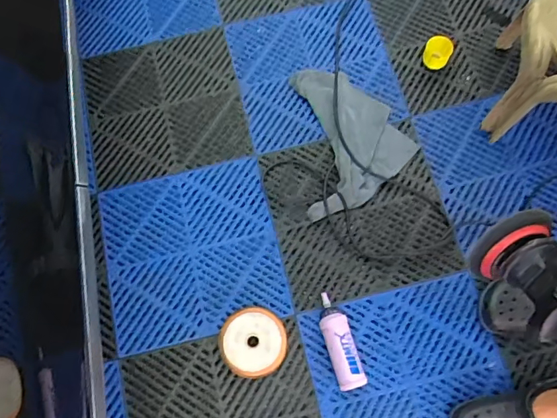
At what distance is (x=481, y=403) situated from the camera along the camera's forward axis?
96.6 centimetres

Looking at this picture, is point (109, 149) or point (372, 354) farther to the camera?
point (109, 149)

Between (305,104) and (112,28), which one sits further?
(112,28)

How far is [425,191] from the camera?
1.16 metres

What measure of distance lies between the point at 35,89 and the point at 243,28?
1.877 ft

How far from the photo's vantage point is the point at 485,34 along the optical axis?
1274 mm

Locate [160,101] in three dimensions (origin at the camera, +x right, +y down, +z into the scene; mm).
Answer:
(-317, -289, 1304)

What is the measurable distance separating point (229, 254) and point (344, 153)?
37.3 cm

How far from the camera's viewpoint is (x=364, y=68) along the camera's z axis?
50.77 inches

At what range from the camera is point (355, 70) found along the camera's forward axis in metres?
1.29

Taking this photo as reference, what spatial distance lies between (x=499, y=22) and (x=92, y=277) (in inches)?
46.46

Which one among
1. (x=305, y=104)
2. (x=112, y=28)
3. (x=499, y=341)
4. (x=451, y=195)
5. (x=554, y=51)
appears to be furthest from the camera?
(x=112, y=28)

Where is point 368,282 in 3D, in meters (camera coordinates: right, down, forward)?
(0.204, 0.167, 1.097)

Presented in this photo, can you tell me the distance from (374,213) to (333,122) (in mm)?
269

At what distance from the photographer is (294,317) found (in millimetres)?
1082

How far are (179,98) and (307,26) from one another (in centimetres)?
41.1

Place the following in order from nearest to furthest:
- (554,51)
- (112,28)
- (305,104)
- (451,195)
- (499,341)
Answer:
(554,51), (499,341), (451,195), (305,104), (112,28)

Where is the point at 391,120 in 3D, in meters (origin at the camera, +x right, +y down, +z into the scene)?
(0.287, -0.225, 1.231)

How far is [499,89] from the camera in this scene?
1.21 meters

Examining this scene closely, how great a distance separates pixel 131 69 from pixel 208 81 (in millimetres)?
228

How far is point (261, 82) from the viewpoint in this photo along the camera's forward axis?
1300 millimetres

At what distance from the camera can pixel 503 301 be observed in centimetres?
100.4
